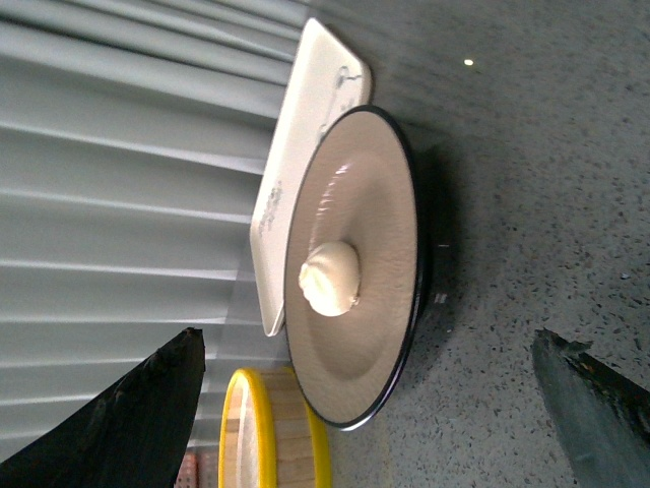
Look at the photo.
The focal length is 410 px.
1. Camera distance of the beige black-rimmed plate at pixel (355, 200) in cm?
Around 32.5 cm.
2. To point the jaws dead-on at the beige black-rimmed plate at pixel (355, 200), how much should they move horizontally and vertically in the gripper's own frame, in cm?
1.6 cm right and 5.9 cm down.
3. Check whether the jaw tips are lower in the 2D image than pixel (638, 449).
No.
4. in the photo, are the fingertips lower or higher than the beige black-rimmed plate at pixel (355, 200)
Lower.
